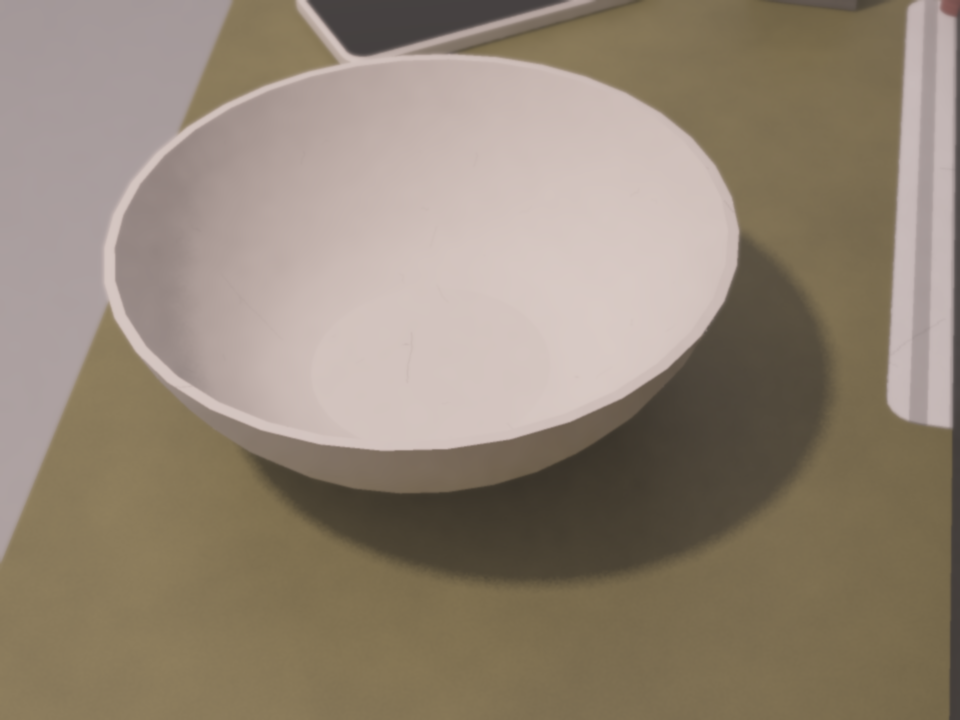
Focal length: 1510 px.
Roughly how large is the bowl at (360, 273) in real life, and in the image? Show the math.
Real size ≈ 17.0 cm
Endpoints: (104, 273), (733, 273)
Apparent size = 733 - 104 = 629 px
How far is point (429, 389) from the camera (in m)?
0.454
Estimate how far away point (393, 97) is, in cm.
49.1
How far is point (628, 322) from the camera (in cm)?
45.5
